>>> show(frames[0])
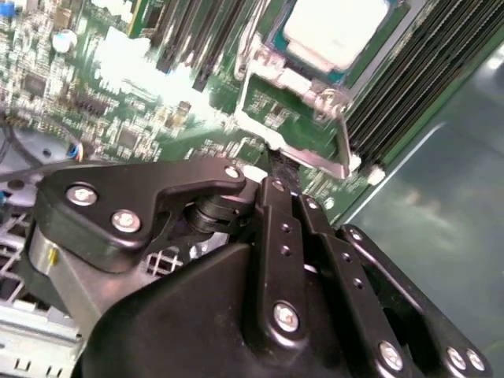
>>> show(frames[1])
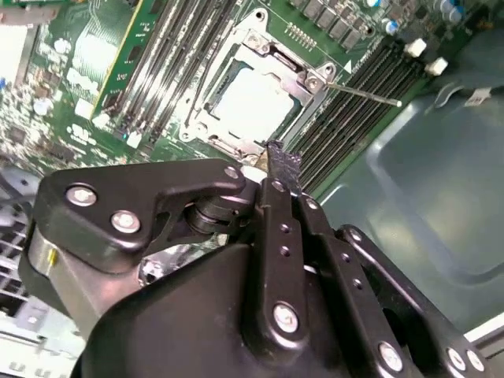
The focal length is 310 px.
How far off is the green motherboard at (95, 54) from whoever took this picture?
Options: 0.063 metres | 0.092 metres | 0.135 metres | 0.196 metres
0.196 metres
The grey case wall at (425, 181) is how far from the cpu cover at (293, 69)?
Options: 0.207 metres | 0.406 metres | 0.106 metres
0.106 metres
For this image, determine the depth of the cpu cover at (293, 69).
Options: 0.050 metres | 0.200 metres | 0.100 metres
0.200 metres
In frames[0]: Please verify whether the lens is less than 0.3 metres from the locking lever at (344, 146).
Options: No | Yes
Yes
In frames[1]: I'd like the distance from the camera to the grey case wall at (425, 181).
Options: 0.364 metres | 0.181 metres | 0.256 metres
0.181 metres
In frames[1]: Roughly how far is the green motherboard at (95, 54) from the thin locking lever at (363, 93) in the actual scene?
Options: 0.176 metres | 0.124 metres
0.176 metres
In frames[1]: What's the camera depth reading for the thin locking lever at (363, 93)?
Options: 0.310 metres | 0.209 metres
0.209 metres
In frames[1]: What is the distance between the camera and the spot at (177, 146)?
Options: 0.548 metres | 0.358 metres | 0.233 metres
0.233 metres
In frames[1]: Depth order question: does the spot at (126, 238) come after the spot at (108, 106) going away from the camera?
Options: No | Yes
No
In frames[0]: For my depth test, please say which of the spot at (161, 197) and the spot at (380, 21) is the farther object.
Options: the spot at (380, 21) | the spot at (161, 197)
the spot at (380, 21)
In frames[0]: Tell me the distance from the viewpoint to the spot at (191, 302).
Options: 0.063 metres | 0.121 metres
0.063 metres
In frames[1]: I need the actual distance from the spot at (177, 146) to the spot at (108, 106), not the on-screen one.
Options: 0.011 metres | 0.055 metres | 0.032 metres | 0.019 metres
0.055 metres
